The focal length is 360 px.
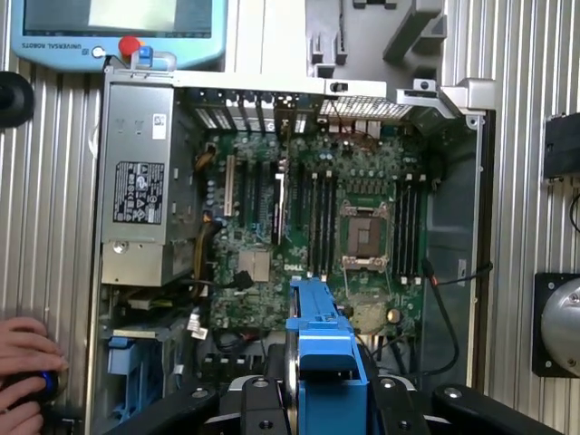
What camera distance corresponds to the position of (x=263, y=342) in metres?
0.53

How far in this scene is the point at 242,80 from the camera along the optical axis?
369 millimetres

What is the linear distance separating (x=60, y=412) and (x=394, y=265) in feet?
1.79

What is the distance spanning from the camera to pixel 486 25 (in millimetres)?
552

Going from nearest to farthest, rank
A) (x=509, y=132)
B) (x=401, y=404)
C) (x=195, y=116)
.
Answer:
(x=401, y=404) → (x=195, y=116) → (x=509, y=132)

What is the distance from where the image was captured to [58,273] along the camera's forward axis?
53.8cm

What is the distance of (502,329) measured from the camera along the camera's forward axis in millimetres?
546

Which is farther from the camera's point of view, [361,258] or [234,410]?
[361,258]

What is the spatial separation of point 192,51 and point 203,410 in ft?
1.68

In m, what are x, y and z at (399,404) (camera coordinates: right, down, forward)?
(0.028, 0.047, 0.090)

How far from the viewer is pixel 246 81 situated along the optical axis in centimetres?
36.9

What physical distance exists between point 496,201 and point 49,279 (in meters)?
0.70

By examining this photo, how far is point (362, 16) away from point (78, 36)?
41.5 cm

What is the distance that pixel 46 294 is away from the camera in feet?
1.77

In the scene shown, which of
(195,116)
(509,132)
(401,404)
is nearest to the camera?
(401,404)

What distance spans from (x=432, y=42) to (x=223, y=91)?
1.110ft

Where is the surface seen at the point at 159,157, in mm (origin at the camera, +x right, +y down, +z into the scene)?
(-135, -67, 372)

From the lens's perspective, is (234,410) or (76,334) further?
(76,334)

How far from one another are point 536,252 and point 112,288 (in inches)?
23.60

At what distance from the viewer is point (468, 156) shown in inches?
15.72

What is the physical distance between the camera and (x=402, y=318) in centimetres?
52.3

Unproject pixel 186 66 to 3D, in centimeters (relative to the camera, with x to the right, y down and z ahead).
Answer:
(-14.5, -21.9, 49.9)

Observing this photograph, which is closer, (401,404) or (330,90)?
(401,404)
